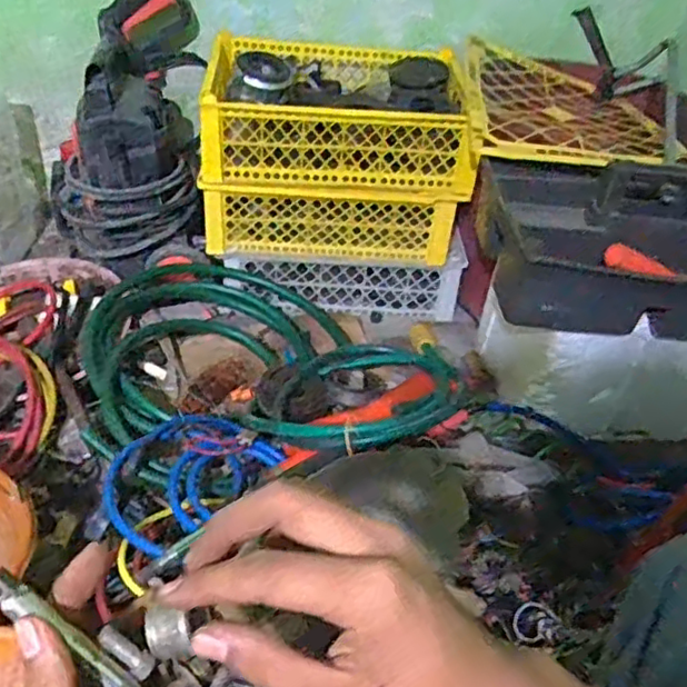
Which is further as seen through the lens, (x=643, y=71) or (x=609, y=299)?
(x=643, y=71)

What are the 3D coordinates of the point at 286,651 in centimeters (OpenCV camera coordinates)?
(-2.2, 12.0, 27.2)

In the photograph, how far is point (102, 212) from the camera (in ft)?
3.857

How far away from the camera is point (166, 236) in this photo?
1218mm

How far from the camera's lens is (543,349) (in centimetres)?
98.2

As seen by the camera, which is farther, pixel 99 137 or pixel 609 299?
pixel 99 137

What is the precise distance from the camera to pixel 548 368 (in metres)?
1.004

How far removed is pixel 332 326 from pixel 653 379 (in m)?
0.529

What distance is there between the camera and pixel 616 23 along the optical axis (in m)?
1.178

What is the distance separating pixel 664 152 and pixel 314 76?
59.2 cm

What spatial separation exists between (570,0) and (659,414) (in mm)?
776

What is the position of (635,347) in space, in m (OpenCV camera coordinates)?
(0.400, 0.005, 0.960)

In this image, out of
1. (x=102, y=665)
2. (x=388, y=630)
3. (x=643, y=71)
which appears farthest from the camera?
(x=643, y=71)

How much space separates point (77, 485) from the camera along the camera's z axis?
3.072 feet

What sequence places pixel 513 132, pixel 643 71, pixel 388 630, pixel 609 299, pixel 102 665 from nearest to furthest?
pixel 388 630
pixel 102 665
pixel 609 299
pixel 513 132
pixel 643 71

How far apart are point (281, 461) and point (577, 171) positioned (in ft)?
1.807

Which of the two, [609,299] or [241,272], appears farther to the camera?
[241,272]

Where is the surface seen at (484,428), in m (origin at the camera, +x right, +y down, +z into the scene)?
(0.212, 0.128, 1.056)

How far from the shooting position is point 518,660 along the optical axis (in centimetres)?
29.6

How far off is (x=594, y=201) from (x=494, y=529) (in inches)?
17.77

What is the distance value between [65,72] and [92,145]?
26.5 cm

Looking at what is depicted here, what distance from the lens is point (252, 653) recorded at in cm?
27.2

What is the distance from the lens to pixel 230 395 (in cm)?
110.5
